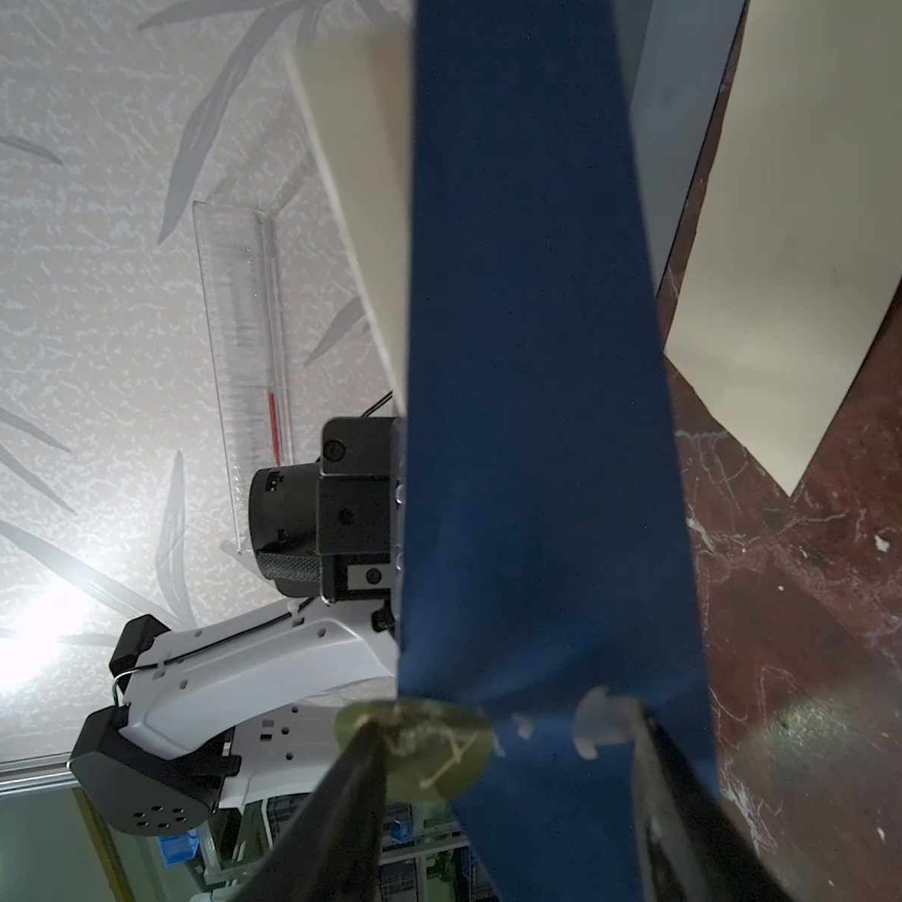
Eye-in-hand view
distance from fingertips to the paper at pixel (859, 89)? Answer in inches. about 10.1 inches
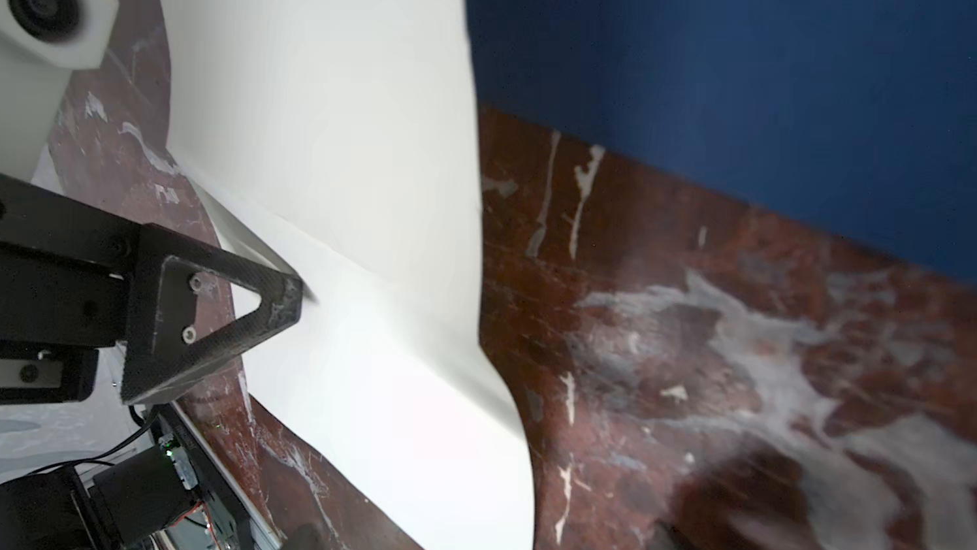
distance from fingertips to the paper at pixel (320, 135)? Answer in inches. about 4.7 inches
